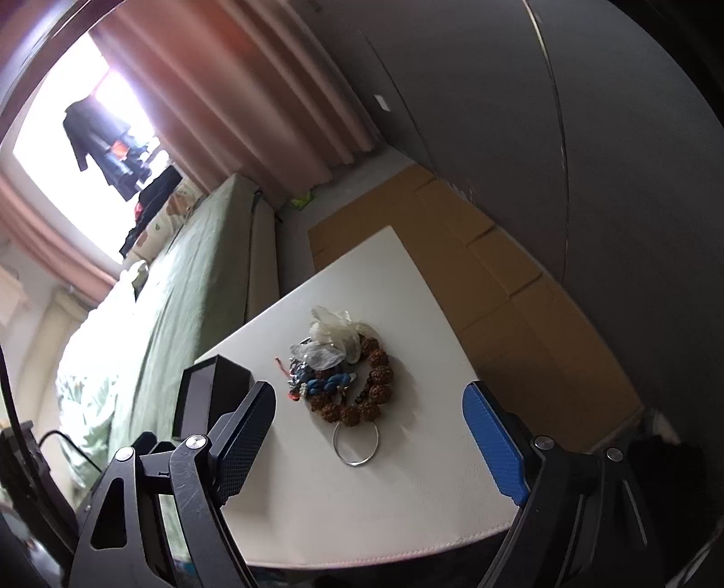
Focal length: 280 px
sensor-to-table at (407,474) distance (m): 0.197
